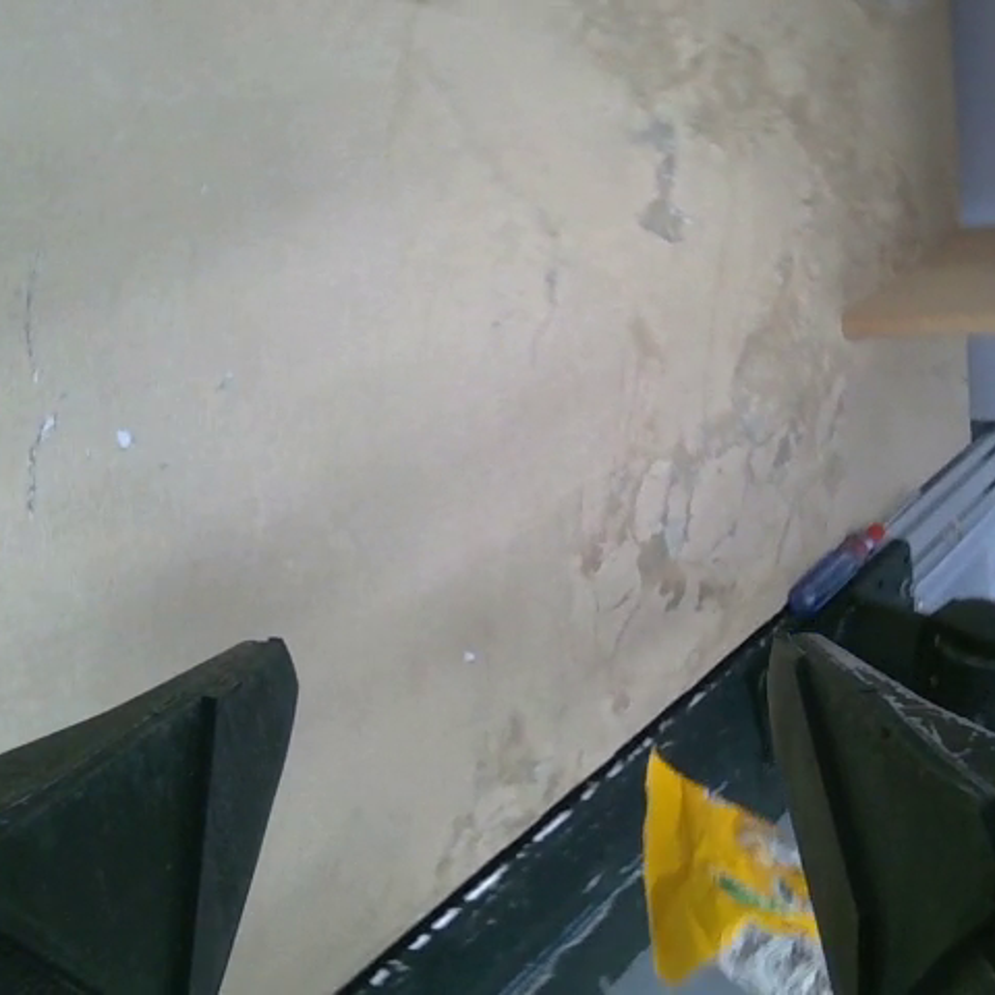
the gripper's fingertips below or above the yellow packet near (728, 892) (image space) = above
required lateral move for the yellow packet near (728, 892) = right
